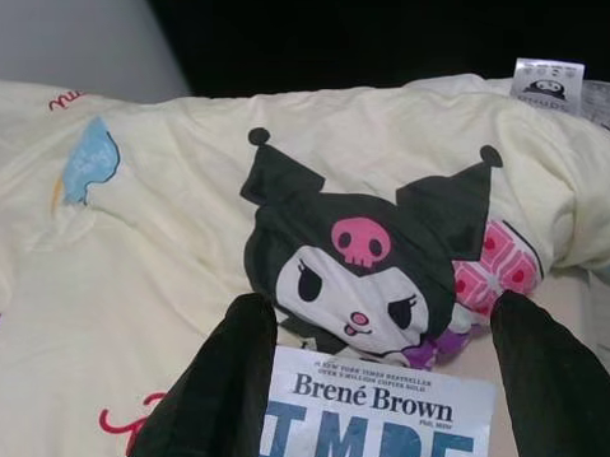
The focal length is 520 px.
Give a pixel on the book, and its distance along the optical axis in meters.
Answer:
(372,443), 0.320 meters

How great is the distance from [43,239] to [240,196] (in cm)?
18.6

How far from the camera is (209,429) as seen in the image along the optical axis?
0.224 ft

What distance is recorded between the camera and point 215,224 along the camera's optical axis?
15.52 inches

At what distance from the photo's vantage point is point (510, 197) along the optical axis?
1.157ft

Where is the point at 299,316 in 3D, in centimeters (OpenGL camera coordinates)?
(-0.4, -5.9, -35.2)

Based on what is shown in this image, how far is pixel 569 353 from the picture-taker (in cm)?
8.2

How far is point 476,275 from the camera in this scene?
340 mm

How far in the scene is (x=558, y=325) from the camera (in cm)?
9.2

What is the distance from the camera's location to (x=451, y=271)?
340 millimetres

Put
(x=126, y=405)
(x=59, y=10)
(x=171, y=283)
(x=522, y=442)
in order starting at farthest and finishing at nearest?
(x=59, y=10) > (x=171, y=283) > (x=126, y=405) > (x=522, y=442)

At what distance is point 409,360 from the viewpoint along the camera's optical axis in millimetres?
351

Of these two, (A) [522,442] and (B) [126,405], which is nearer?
(A) [522,442]

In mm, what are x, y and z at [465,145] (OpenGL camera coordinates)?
(117, 61, -375)

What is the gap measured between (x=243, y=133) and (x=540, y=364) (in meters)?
0.383

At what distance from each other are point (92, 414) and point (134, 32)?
947 mm

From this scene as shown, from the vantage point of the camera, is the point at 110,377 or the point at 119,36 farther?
the point at 119,36

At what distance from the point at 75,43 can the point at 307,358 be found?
844 mm
